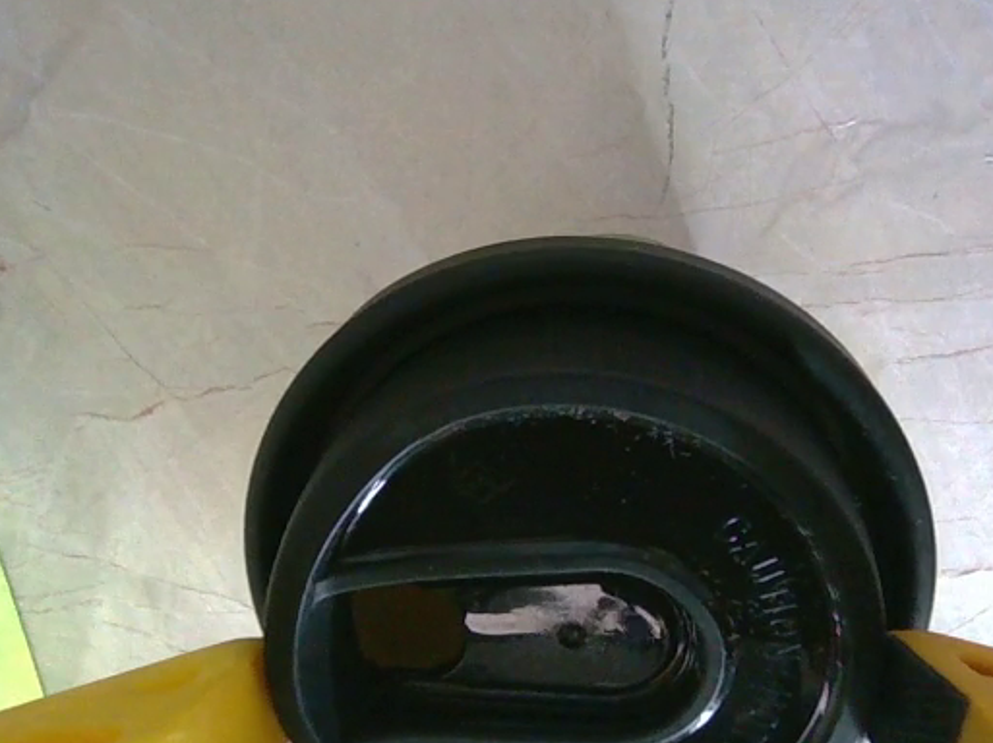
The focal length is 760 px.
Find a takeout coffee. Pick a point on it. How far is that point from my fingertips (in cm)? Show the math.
Where the fingertips would meet: at (579, 678), depth ≈ 9.3 cm
Takeout coffee: at (587, 488), depth ≈ 8.1 cm
Forward = object depth − fingertip depth = 8.1 − 9.3 = -1.2 cm
Right of the fingertips ≈ 0.1 cm
Down from the fingertips ≈ -2.5 cm
Total distance = √(forward² + right² + down²) = √((-1.2)² + 0.1² + (-2.5)²) = 2.8 cm
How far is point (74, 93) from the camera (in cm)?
19.1
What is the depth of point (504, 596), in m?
0.090
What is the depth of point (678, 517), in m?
0.082
